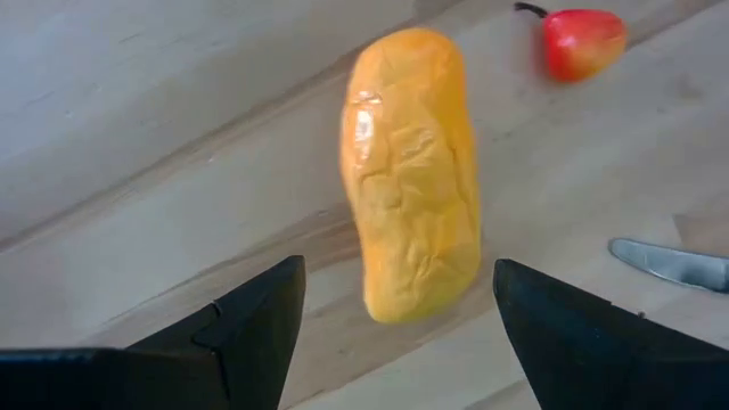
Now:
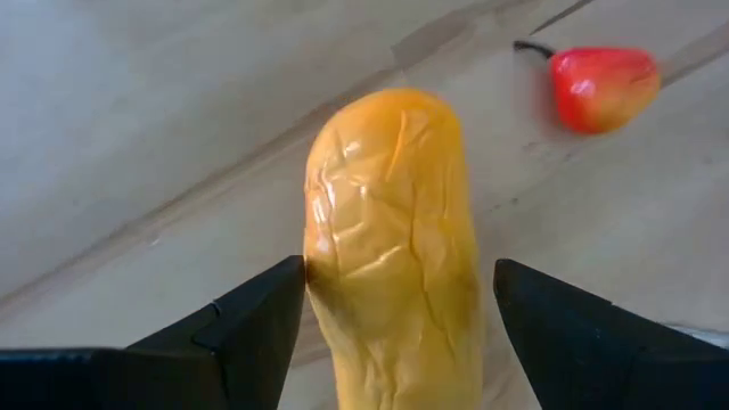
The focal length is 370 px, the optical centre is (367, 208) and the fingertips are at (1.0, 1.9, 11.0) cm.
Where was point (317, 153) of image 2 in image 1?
[365, 72]
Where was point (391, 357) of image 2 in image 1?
[431, 226]
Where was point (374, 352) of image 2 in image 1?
[417, 226]
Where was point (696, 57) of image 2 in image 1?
[657, 24]
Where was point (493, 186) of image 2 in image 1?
[491, 122]
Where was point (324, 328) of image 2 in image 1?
[359, 220]
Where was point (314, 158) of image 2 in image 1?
[363, 77]
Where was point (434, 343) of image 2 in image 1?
[461, 213]
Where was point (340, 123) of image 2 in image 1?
[384, 48]
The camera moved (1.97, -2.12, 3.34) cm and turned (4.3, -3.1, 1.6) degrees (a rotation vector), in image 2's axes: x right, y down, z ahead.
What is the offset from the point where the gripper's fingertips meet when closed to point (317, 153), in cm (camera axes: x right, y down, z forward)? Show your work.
Same point in image 1: (365, 72)
Lens distortion: small
Without the rotation = (365, 72) rotated by (-4.3, 3.1, -1.6) degrees = (382, 102)
Disparity in x = 382 - 317 = 65 px
Pixels from centre = 382 - 367 = 15 px
Depth = (focal length × move right - pixels from centre × move ahead) / disparity = (370 × 1.97 - 15 × 3.34) / 65 = (728.9 - 50.1) / 65 = 678.8 / 65 = 10.4 cm
Right of the camera = (x - centre x) × depth / focal length = (317 - 367) × 10.4 / 370 = -1.4 cm
Down from the camera = (y - centre y) × depth / focal length = (153 - 208) × 10.4 / 370 = -1.5 cm
From the fingertips = (right, down, depth) - fingertips = (-1.4, -1.5, 10.4) - (1.0, 1.9, 11.0) = (-2.4, -3.4, -0.6) cm
Would the fingertips close on that exact spot? no
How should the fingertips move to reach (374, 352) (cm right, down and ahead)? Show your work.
Same point in image 1: (417, 226)
Lens distortion: small
Without the rotation = (417, 226) rotated by (-4.3, 3.1, -1.6) degrees = (439, 253)
Disparity in y = 253 - 352 = -99 px
Pixels from centre = 253 - 208 = 45 px
Depth = (focal length × move down - pixels from centre × move ahead) / disparity = (370 × (-2.12) - 45 × 3.34) / (-99) = (-784.4 - 150.3) / (-99) = -934.7 / (-99) = 9.4 cm
Right of the camera = (x - centre x) × depth / focal length = (374 - 367) × 9.4 / 370 = 0.2 cm
Down from the camera = (y - centre y) × depth / focal length = (352 - 208) × 9.4 / 370 = 3.7 cm
From the fingertips = (right, down, depth) - fingertips = (0.2, 3.7, 9.4) - (1.0, 1.9, 11.0) = (-0.8, 1.8, -1.6) cm
Would the fingertips close on that exact spot? maybe
